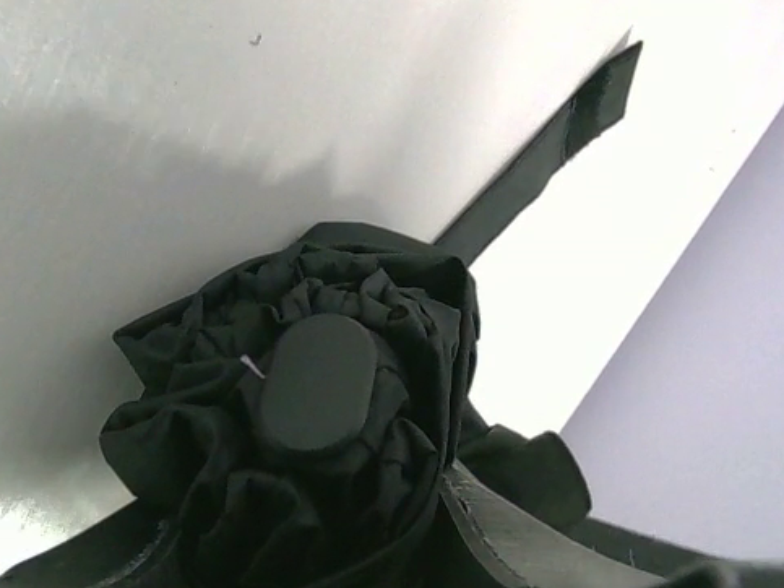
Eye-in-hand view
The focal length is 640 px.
<question>With only the camera's flash lighting them and equally reflective surfaces, which should I tell someone will look dimmer, the flat black strap near 546,140 or the umbrella near 197,400? Format: JSON</question>
<answer>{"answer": "the flat black strap"}</answer>
<question>Imagine walking toward the camera from a point far beyond both objects along its line of sight. Which would you reach second, the umbrella near 197,400 or the flat black strap near 546,140? Format: JSON</question>
<answer>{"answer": "the umbrella"}</answer>
<question>Suppose the flat black strap near 546,140 gets packed so it sits right over the umbrella near 197,400. In the photo, does the flat black strap near 546,140 move left or right? Format: JSON</question>
<answer>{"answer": "left"}</answer>
<question>If the photo is cropped starting at the lower edge, would the flat black strap near 546,140 be removed before the umbrella near 197,400? Format: JSON</question>
<answer>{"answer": "no"}</answer>
<question>Scrolling through this picture from its upper end, which of the umbrella near 197,400 or the flat black strap near 546,140 do you come across first? Format: JSON</question>
<answer>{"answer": "the flat black strap"}</answer>
<question>In the horizontal range covered by the umbrella near 197,400 and the flat black strap near 546,140, is the flat black strap near 546,140 at the right or left end? Format: JSON</question>
<answer>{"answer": "right"}</answer>
